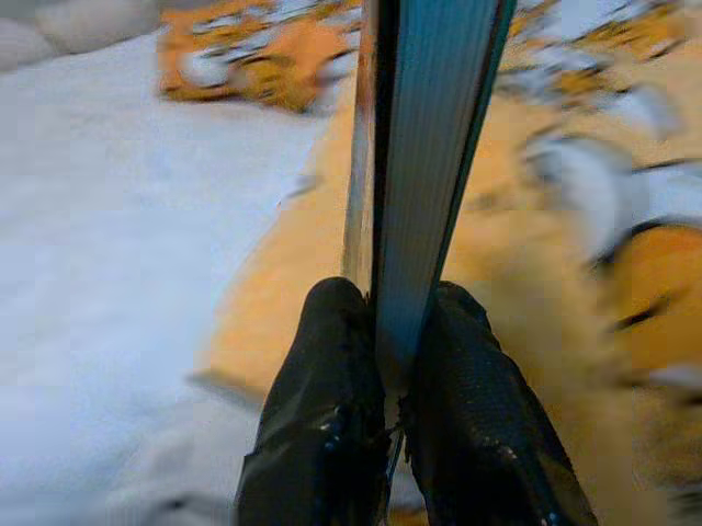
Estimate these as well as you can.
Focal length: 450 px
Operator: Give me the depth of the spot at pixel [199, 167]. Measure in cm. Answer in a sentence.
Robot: The spot at pixel [199, 167] lies at roughly 52.5 centimeters from the camera.
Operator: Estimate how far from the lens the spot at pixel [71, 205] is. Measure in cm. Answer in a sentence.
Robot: Measured from the camera, the spot at pixel [71, 205] is 51.1 centimeters away.
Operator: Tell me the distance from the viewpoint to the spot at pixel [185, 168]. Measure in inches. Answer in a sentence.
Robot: The spot at pixel [185, 168] lies at roughly 20.8 inches from the camera.
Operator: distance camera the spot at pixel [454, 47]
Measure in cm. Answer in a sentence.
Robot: Looking through the camera, the spot at pixel [454, 47] is about 5.2 centimeters away.
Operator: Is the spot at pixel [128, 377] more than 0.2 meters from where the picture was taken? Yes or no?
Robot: Yes.
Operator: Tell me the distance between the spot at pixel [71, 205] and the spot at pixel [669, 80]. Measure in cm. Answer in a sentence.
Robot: Taking depth into account, the spot at pixel [71, 205] and the spot at pixel [669, 80] are 65.6 centimeters apart.
